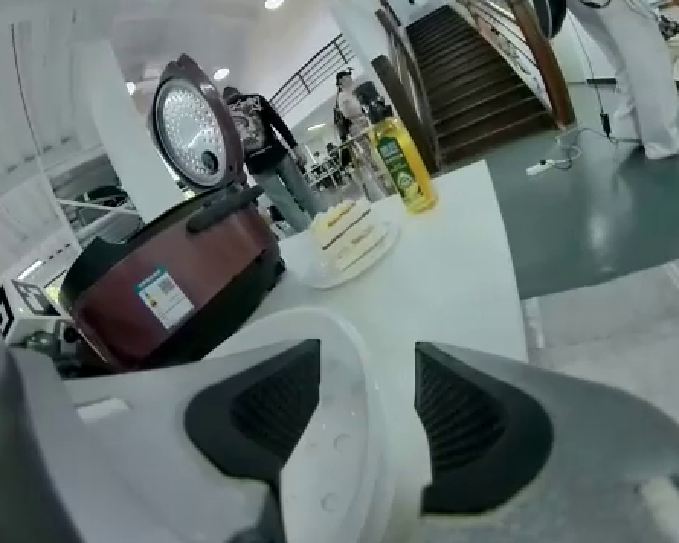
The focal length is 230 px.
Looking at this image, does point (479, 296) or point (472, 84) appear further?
point (472, 84)

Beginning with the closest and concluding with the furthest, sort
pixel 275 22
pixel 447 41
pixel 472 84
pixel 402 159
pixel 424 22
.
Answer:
pixel 402 159
pixel 472 84
pixel 447 41
pixel 424 22
pixel 275 22

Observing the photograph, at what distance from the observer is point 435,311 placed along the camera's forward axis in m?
0.18

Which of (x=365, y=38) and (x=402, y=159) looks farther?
(x=365, y=38)

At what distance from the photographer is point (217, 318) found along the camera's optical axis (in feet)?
0.98

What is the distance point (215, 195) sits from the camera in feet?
1.05

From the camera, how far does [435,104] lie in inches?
89.49

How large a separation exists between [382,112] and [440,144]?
2.42 meters

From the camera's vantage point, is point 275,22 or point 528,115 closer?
point 528,115

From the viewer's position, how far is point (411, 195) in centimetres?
31.4

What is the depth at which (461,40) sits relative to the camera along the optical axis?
82.76 inches

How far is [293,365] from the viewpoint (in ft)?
0.32

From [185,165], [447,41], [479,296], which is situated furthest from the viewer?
[447,41]

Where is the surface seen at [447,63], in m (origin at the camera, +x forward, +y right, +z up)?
(2.234, 1.513, 2.935)

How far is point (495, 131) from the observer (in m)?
1.65

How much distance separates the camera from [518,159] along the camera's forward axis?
1.31 metres

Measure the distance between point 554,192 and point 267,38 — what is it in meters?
6.90

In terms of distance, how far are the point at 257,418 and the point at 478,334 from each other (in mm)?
137

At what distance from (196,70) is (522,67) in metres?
3.10

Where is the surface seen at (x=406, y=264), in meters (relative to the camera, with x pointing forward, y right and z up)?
(0.254, 0.076, 0.007)

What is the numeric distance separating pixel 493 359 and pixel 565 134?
2240mm

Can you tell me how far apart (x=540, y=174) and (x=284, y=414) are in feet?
5.50

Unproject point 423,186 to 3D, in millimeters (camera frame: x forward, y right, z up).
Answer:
(301, 120, 120)
